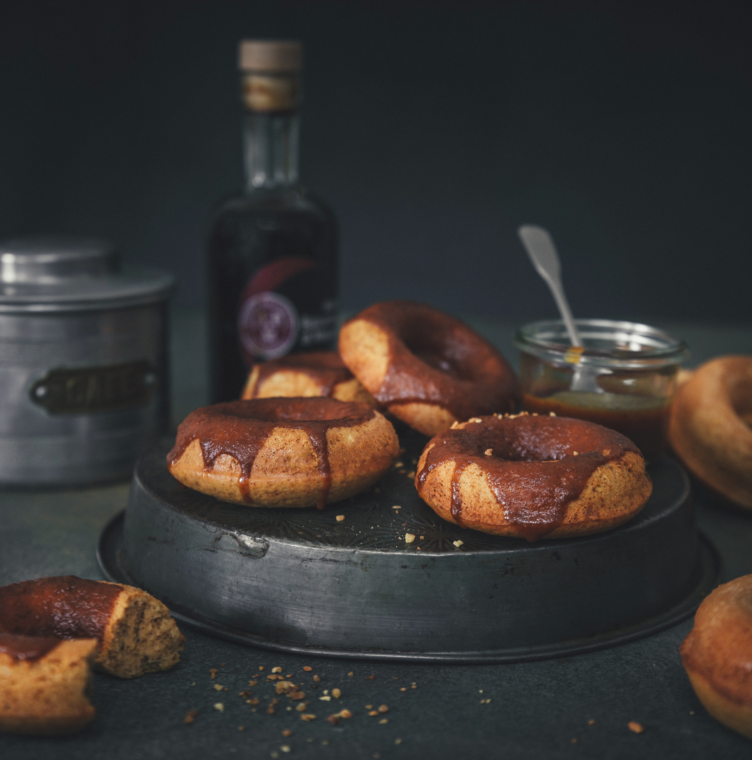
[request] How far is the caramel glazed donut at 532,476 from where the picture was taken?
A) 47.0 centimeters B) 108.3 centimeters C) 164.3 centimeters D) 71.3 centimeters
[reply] A
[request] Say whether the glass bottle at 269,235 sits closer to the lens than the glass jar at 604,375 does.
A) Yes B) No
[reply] B
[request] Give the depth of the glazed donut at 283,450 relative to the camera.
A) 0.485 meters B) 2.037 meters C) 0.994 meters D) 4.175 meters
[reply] A
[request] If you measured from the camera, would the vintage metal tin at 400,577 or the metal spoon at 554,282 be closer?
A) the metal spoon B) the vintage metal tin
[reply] B
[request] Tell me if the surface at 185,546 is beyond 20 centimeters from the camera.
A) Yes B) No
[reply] A
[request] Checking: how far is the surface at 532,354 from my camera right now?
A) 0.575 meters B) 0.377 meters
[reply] A
